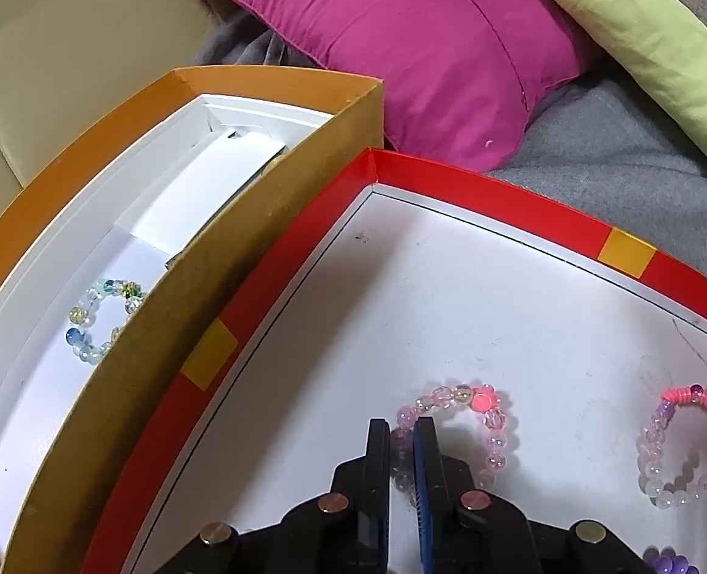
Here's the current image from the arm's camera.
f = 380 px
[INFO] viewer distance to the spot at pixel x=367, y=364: 147 mm.
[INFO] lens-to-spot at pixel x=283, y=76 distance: 217 mm.
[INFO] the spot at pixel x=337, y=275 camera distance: 176 mm.
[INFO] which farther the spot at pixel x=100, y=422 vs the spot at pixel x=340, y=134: The spot at pixel x=340, y=134.
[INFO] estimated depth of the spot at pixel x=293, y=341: 158 mm.
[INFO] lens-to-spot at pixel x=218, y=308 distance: 143 mm.
